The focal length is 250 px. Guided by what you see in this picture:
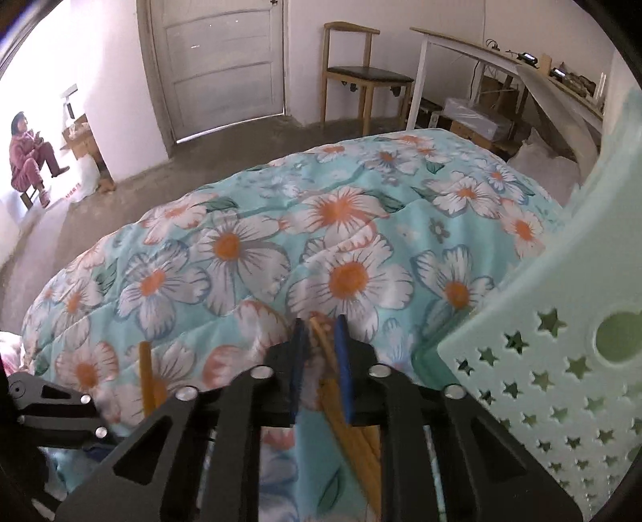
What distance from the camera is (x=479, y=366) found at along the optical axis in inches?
2.94

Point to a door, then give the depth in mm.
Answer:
[225, 64], 1054 mm

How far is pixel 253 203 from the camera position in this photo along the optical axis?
6.39 inches

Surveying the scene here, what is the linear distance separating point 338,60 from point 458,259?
5.089ft

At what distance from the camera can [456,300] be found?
0.129 metres

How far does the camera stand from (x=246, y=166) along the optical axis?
42.47 inches

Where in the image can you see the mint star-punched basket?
(562, 361)

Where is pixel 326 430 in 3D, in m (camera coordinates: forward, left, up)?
(0.090, -0.004, -0.071)

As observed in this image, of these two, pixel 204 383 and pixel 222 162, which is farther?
pixel 222 162

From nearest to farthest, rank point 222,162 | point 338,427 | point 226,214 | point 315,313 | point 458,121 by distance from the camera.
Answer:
1. point 338,427
2. point 315,313
3. point 226,214
4. point 458,121
5. point 222,162

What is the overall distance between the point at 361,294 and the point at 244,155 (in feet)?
4.082

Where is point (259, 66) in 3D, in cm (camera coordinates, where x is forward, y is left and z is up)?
(115.2, 36.6, 125.0)

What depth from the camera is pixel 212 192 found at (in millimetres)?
178

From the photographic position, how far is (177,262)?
0.442ft

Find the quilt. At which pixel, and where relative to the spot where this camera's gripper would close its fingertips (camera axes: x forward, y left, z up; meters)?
[241, 249], offset (0.005, 0.044, 0.046)

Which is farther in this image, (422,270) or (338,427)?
(422,270)

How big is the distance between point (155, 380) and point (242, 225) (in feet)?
0.337

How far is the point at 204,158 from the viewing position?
3.764ft

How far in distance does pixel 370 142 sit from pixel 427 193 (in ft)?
0.397

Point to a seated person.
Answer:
[28,157]

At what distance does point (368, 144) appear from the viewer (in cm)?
24.8
